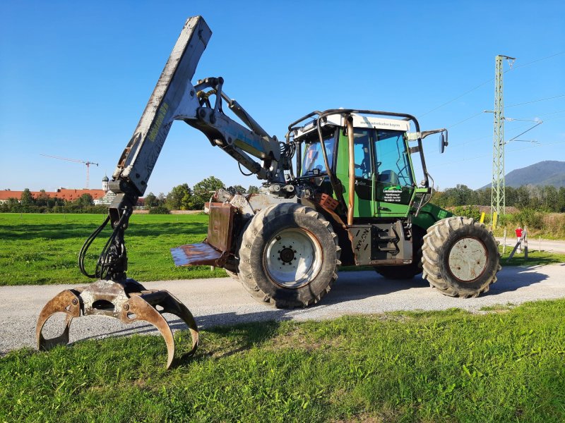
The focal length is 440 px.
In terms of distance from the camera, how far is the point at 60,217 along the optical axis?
198ft

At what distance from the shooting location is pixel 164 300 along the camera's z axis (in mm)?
4695

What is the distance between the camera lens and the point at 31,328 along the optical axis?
5.65m

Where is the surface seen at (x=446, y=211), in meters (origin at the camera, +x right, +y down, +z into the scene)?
(3.58, -0.01, 9.65)

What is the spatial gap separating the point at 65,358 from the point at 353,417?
110 inches

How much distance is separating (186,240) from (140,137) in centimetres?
1840

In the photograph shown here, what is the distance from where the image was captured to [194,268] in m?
11.6

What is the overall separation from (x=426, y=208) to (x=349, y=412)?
6.69 metres

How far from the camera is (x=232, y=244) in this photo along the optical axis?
7586 millimetres

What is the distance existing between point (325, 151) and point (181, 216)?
66866 millimetres

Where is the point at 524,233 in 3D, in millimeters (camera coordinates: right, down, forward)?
(8048, 740, 14742)

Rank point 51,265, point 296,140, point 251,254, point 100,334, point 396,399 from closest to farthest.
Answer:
1. point 396,399
2. point 100,334
3. point 251,254
4. point 296,140
5. point 51,265

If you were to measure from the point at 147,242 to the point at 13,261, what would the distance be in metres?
8.61

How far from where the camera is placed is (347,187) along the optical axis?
821 centimetres

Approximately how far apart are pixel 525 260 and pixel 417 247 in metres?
6.53

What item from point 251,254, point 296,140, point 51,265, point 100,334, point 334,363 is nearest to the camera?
point 334,363

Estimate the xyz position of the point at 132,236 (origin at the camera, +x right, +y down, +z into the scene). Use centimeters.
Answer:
(-879, 147, 2595)

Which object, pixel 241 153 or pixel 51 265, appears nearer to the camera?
pixel 241 153

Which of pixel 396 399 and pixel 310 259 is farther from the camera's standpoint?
pixel 310 259

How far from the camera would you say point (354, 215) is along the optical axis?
27.2 ft

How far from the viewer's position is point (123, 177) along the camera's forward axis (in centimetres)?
481

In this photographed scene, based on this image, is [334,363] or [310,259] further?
[310,259]

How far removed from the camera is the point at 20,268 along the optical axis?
1129cm
